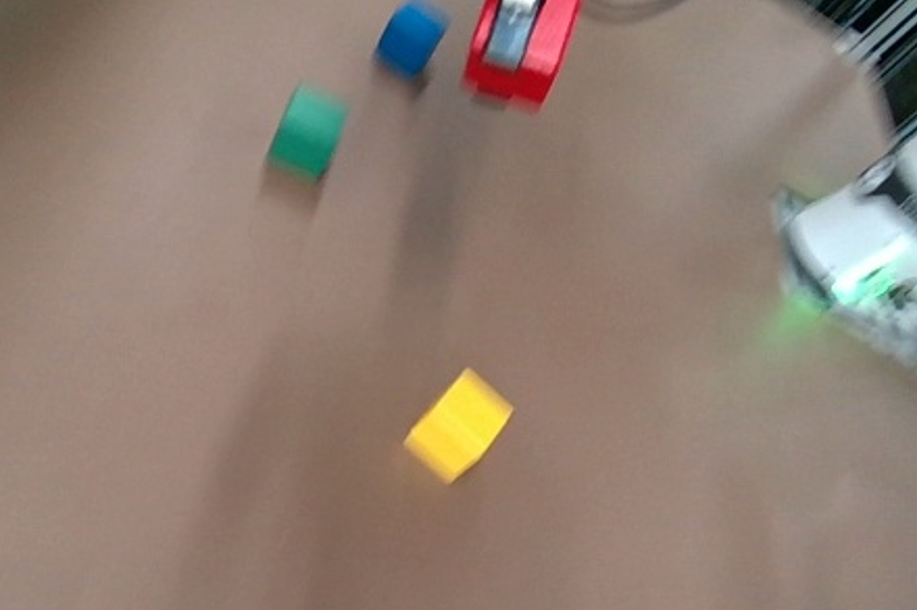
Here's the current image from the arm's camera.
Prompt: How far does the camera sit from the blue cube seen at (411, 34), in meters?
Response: The blue cube seen at (411, 34) sits about 0.82 m away.

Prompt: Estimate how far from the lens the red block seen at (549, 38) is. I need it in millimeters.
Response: The camera is 501 mm from the red block seen at (549, 38).

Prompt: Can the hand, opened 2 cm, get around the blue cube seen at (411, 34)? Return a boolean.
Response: false

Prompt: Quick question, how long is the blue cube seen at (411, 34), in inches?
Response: It's 3 in long.

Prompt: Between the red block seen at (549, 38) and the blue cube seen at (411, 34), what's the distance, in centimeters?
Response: It's about 35 cm.

